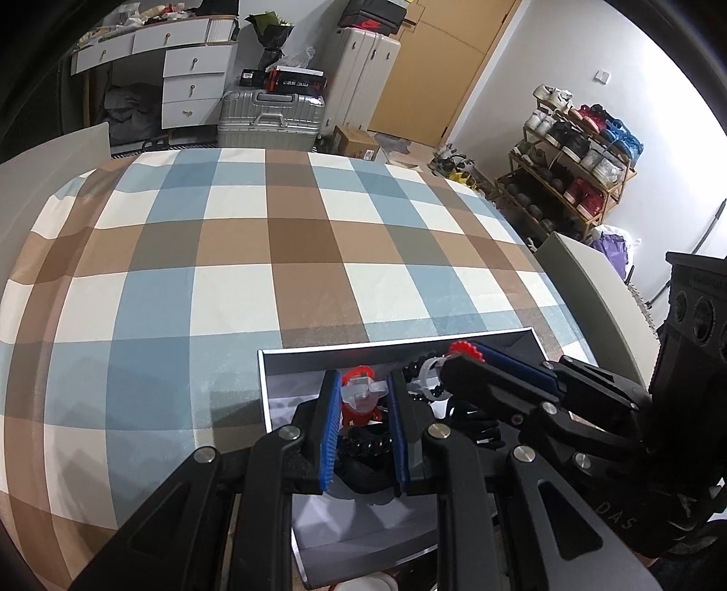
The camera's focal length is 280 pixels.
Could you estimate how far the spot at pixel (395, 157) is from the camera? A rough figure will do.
Around 161 centimeters.

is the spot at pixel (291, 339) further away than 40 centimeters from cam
No.

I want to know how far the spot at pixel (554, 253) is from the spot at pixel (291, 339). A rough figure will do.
Around 47 centimeters.

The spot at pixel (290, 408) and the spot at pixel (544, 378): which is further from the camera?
The spot at pixel (290, 408).

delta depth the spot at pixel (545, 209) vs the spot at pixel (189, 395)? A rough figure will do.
Around 112 centimeters.

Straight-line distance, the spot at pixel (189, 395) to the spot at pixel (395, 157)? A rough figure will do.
Around 183 centimeters.

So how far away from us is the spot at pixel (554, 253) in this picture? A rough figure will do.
Around 41 centimeters.

